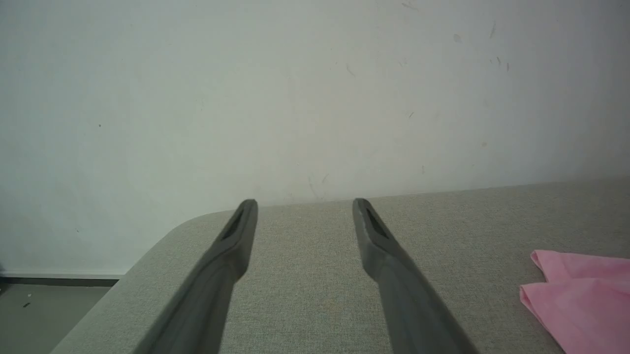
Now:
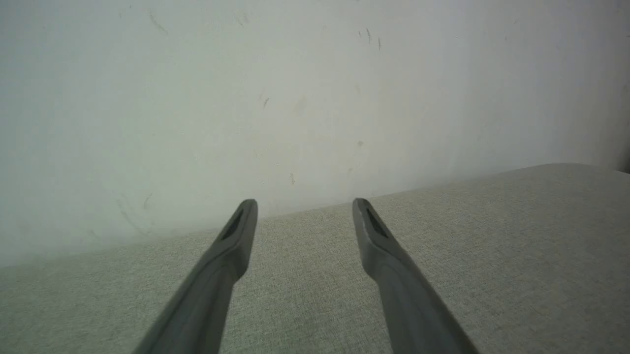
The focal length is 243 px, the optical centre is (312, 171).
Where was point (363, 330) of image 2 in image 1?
[493, 240]
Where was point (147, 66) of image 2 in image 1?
[346, 88]
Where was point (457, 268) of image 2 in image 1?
[562, 225]
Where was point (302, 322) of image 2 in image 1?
[456, 234]
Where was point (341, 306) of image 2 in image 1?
[479, 231]
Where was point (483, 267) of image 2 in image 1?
[582, 227]
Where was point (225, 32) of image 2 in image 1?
[396, 64]
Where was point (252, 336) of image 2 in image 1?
[429, 235]
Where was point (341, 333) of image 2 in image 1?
[480, 240]
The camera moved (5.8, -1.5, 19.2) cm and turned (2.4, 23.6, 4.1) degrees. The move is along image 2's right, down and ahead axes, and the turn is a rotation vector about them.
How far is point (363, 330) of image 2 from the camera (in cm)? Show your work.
Same point in image 1: (493, 240)
Lens distortion: small
Corrected for the turn = (493, 240) rotated by (-2.4, -23.6, -4.1) degrees = (373, 230)
Disparity in y = 230 − 330 = -100 px
Pixels from centre = 230 − 171 = 59 px
Depth = (focal length × move down − pixels from centre × move ahead) ÷ disparity = (243 × (-1.5) − 59 × 19.2) ÷ (-100) = (-364.5 − 1132.8) ÷ (-100) = -1497.3 ÷ (-100) = 15.0 cm
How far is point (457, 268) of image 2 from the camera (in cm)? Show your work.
Same point in image 1: (562, 225)
Lens distortion: too large to triangulate
Depth ≈ 19.1 cm
